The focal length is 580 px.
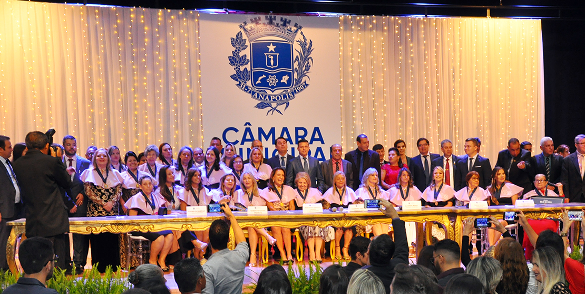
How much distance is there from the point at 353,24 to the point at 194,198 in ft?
15.9

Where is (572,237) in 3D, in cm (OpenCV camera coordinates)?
(311, 101, 638)

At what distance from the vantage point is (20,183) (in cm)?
484

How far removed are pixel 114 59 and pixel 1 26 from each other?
1619mm

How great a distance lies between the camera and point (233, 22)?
9441mm

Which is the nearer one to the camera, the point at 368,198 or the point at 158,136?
the point at 368,198

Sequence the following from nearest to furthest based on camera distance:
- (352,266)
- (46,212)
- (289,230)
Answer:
1. (352,266)
2. (46,212)
3. (289,230)

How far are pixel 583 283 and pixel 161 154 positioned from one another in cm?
559

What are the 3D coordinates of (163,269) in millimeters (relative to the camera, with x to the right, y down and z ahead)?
(-1352, 1288, 6051)

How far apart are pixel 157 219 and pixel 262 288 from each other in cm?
277

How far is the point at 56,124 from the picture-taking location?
8.70m

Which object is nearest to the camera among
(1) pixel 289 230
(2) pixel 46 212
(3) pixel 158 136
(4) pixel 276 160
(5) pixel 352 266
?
(5) pixel 352 266

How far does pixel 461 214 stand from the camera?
19.2ft

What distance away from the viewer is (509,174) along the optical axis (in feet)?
26.1

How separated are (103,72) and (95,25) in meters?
0.74

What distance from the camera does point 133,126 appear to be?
9075 millimetres

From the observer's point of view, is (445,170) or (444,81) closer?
(445,170)

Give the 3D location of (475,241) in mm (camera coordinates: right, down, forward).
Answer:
(2249, 1159, 7055)

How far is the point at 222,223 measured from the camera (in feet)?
11.0

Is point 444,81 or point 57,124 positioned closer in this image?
point 57,124

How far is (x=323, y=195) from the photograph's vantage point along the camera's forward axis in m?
7.15

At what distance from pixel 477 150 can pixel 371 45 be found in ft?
10.0

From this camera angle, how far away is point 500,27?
34.1 feet
